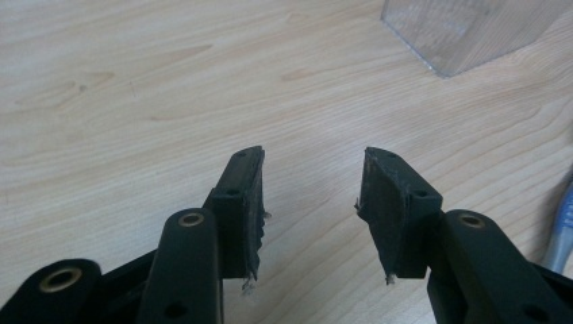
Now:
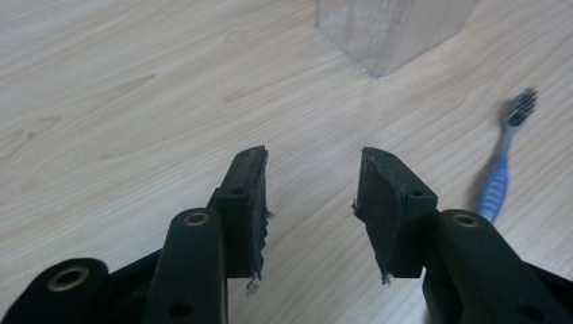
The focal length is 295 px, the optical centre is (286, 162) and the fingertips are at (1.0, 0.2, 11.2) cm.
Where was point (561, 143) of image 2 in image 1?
out of view
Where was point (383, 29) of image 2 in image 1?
[452, 29]
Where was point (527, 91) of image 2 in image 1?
out of view
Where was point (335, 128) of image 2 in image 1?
[397, 122]
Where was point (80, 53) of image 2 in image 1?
[140, 16]
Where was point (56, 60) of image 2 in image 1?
[115, 19]
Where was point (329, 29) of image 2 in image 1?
[395, 23]
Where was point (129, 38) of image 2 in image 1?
[189, 8]
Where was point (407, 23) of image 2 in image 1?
[483, 27]
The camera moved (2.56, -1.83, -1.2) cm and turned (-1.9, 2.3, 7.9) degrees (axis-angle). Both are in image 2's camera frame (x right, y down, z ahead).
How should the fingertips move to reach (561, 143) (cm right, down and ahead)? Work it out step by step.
Match in image 1: out of view, so can't triangulate
Depth by eye ~ 19.6 cm
Right of the camera ~ 18.5 cm
Down from the camera ~ -1.3 cm
From the fingertips = (right, down, depth) - fingertips = (18.5, -1.3, 19.6) - (1.0, 0.2, 11.2) = (17.5, -1.5, 8.4) cm
If I closed now, would that point be between the fingertips? no
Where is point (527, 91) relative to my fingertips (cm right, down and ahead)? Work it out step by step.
Match in image 1: out of view, so can't triangulate
Depth by eye ~ 19.5 cm
Right of the camera ~ 16.2 cm
Down from the camera ~ -4.8 cm
From the fingertips = (right, down, depth) - fingertips = (16.2, -4.8, 19.5) - (1.0, 0.2, 11.2) = (15.2, -5.0, 8.3) cm
If I closed now, would that point be between the fingertips? no
